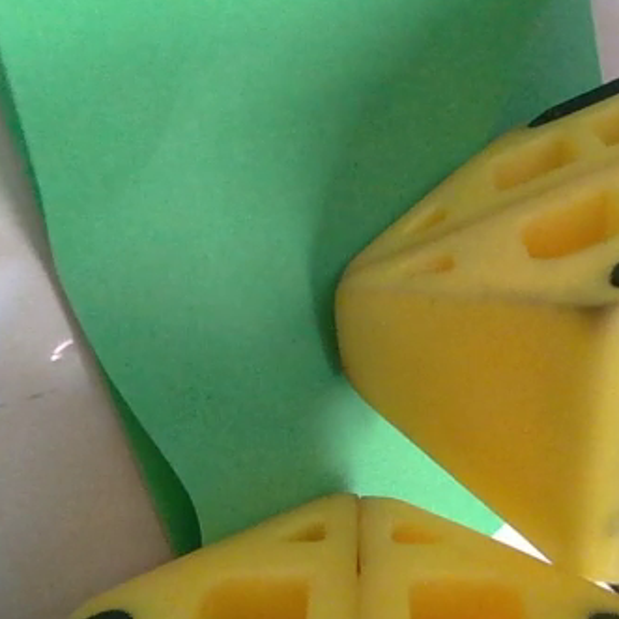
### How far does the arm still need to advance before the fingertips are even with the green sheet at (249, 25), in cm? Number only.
0.9

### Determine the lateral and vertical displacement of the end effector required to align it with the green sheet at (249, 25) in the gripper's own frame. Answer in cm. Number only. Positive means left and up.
+1.1, +6.1

